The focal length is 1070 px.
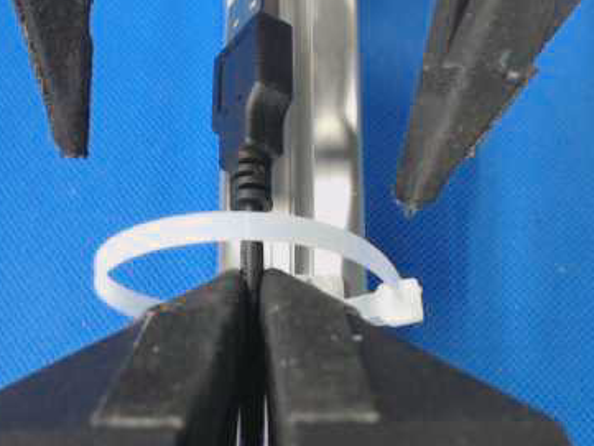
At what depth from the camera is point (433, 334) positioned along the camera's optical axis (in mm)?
235

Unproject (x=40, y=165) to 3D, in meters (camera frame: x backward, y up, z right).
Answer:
(-0.248, 0.013, -0.060)

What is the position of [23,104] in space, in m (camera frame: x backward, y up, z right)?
(-0.255, 0.028, -0.065)

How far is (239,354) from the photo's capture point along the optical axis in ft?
0.46

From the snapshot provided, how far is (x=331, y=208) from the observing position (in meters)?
0.22

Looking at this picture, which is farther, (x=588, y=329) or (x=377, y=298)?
(x=588, y=329)

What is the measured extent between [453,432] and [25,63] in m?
0.19

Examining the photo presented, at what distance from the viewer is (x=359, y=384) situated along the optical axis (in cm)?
10.5

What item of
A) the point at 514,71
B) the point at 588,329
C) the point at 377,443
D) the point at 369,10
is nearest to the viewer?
the point at 377,443

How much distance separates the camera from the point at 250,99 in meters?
0.15

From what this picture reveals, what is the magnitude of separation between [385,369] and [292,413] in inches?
0.71

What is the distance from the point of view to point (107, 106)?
25.6 cm

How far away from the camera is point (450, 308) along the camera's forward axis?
0.782 ft

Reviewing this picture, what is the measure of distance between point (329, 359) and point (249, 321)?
0.03m

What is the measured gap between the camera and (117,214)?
24.3 cm

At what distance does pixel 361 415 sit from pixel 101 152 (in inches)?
6.45

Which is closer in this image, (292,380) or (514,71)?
(292,380)

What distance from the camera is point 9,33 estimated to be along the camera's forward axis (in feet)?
0.87

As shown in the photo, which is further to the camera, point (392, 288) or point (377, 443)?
point (392, 288)

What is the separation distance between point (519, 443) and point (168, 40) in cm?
19.3

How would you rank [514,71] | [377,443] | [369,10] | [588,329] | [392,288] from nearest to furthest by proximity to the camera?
[377,443] → [514,71] → [392,288] → [588,329] → [369,10]

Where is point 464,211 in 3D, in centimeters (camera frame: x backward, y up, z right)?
(-25.0, 0.3, 3.9)
